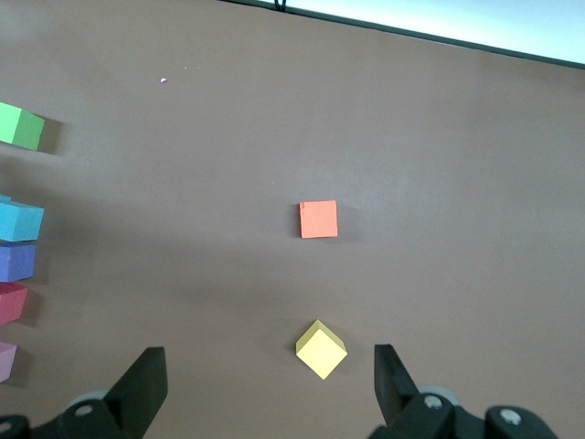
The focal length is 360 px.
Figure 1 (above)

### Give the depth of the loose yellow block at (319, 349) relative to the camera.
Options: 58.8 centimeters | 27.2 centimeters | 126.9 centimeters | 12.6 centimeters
58.8 centimeters

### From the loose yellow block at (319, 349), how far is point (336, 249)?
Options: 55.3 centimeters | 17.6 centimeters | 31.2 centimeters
17.6 centimeters

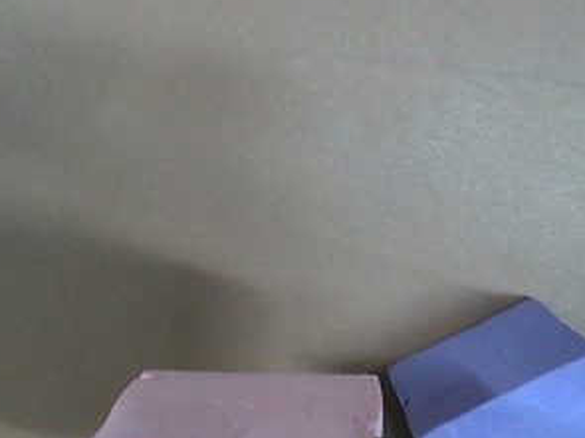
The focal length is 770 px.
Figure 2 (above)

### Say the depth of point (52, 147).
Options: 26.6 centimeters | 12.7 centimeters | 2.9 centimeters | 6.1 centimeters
26.6 centimeters

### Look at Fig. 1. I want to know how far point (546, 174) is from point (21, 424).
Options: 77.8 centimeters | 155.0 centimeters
77.8 centimeters

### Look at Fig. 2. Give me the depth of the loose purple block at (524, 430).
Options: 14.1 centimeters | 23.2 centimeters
23.2 centimeters

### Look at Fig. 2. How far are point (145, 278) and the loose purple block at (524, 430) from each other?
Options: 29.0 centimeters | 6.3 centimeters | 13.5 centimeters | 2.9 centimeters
13.5 centimeters

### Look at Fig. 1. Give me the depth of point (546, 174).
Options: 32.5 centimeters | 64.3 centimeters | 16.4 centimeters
64.3 centimeters

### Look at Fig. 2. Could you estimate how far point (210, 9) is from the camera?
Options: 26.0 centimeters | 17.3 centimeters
26.0 centimeters

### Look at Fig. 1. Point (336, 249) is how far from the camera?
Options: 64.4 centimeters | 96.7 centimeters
64.4 centimeters

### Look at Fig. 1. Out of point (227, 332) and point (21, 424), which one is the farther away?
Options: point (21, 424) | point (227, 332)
point (227, 332)

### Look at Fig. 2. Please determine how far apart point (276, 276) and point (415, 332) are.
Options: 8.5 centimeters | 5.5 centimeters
5.5 centimeters

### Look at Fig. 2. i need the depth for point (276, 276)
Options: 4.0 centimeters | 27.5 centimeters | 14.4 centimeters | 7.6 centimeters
27.5 centimeters

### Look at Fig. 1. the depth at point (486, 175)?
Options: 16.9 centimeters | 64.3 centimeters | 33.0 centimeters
64.3 centimeters

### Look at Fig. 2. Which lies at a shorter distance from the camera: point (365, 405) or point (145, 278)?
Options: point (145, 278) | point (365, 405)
point (365, 405)

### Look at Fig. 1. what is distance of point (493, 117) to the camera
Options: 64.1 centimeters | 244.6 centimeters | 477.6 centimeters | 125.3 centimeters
64.1 centimeters

